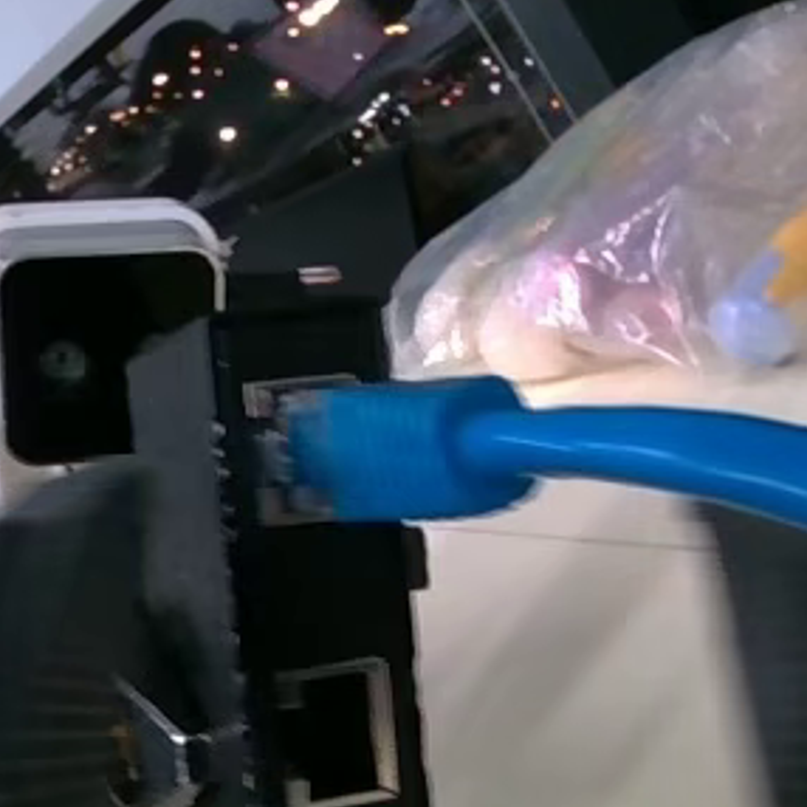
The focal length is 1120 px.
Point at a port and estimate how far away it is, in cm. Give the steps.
Location: (337, 726)
Opposite edges: (330, 666), (344, 806)
Size in the image = √((344 - 330)² + (806 - 666)²) = 141 px
True size ≈ 1.7 cm
Depth = focal length × true size / size in the image = 1120 × 1.7 / 141 = 13.5 cm
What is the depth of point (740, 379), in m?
0.446
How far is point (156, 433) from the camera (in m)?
0.141
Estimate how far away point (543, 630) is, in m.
0.407
